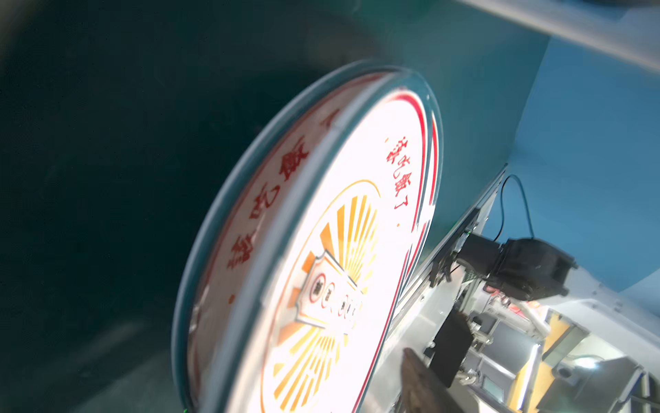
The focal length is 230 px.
quick check: point x=411, y=143 or point x=486, y=269 closer to cam? Answer: Point x=411, y=143.
Need depth of point x=423, y=39 from the camera. A rough figure will do. Answer: 6 inches.
Does point x=460, y=79 lie farther from the camera than point x=139, y=157? Write 1 for yes and 0 for no. Answer: 1
Please tell me the depth of point x=514, y=156 as seen from the camera. A rough figure will do. Answer: 22 inches.
